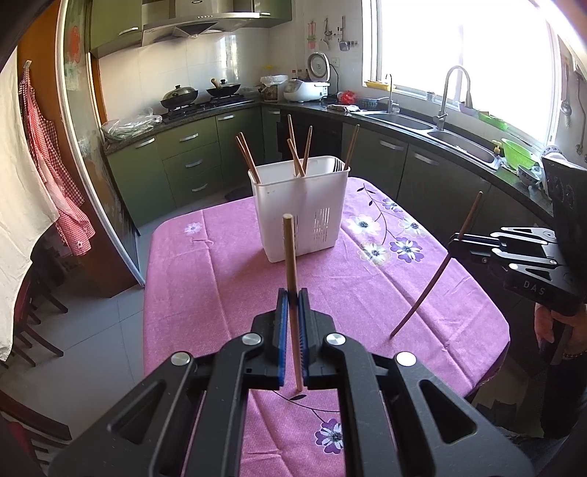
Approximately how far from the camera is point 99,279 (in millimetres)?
996

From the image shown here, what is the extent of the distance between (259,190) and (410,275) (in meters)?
0.29

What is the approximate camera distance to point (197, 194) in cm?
174.4

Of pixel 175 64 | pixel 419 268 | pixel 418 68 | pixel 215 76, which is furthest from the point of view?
pixel 215 76

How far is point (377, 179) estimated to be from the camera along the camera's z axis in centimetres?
105.4

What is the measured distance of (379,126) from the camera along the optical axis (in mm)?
886

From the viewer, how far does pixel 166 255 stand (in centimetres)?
41.3

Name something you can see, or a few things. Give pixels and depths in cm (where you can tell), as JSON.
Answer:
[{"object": "light wooden chopstick", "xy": [291, 257]}, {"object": "pink flowered tablecloth", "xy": [220, 279], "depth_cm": 36.9}, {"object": "darker brown chopstick", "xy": [427, 290]}, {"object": "white slotted utensil holder", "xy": [301, 209], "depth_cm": 33.0}, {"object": "sink", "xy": [403, 119], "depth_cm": 112.1}]

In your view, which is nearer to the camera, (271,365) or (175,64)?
(271,365)

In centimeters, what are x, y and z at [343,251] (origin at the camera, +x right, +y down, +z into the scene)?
(9.6, 2.0, 40.8)

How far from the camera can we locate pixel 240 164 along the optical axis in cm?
182.9

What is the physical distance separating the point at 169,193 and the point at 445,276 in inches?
71.19

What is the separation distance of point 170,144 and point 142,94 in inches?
27.64

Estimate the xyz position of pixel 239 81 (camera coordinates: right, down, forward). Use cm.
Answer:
(-51.9, -158.2, 180.2)

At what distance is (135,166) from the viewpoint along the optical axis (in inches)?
49.93

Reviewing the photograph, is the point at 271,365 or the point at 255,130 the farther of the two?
the point at 255,130

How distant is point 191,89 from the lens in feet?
4.46

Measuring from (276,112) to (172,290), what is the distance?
1.53 metres
